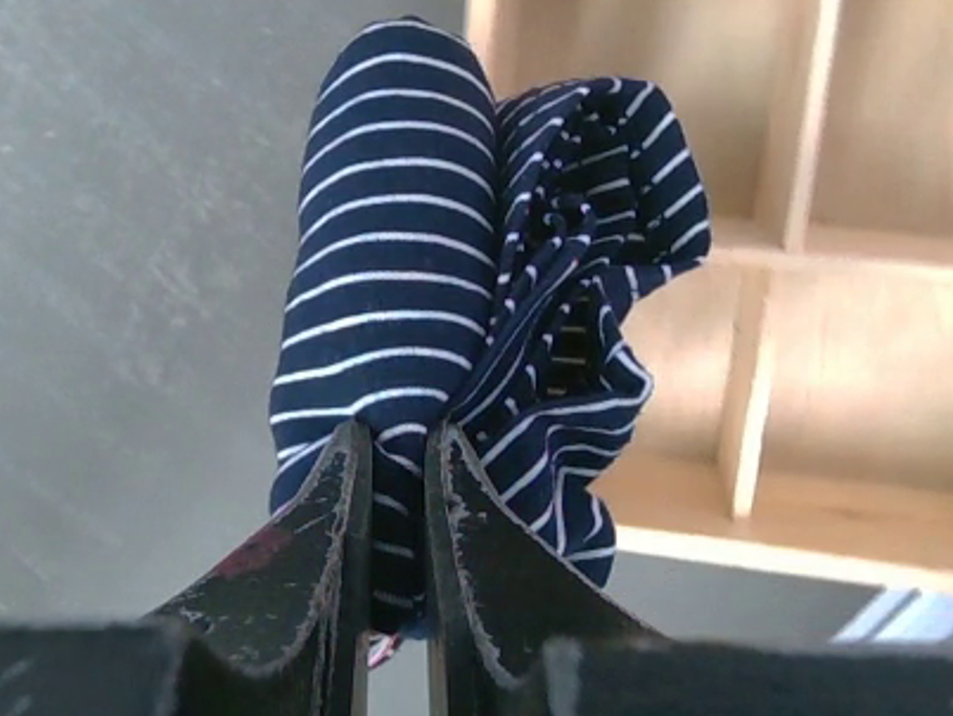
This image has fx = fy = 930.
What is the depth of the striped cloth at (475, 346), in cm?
15.1
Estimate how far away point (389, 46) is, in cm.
15.6
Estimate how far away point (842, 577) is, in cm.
23.1
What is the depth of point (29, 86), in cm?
29.8
